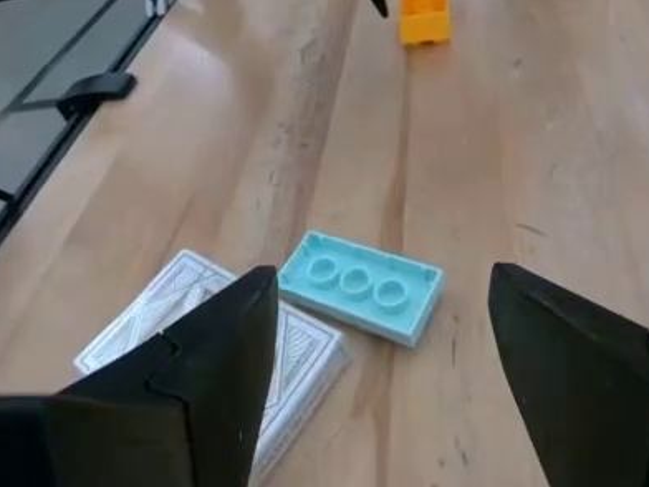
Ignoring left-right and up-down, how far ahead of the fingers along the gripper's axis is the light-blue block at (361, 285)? Along where the gripper points, the separation between its tips and the light-blue block at (361, 285) is 98 mm.
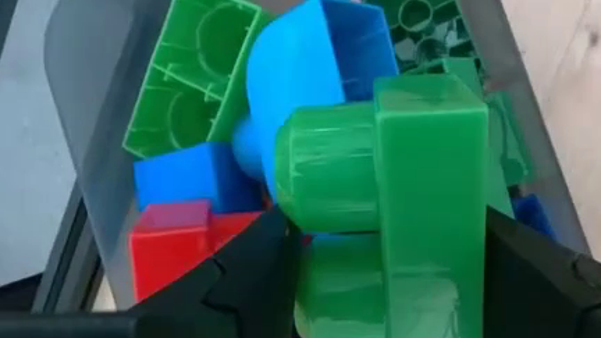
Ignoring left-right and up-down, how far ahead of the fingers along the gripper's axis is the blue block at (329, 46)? Along where the gripper points, the separation between its tips and the blue block at (329, 46) is 22 mm.
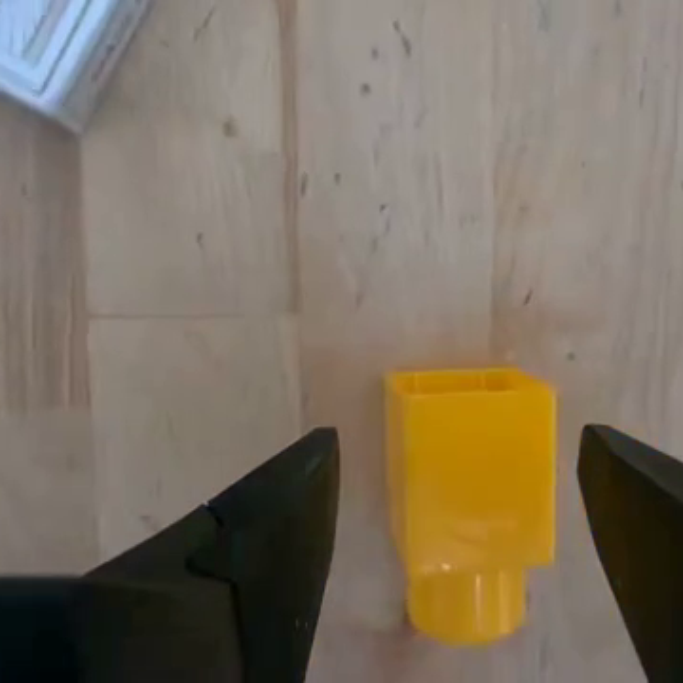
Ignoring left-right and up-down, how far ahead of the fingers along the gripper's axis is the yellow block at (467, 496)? Along where the gripper points, the separation between its tips and the yellow block at (467, 496) is 6 mm.
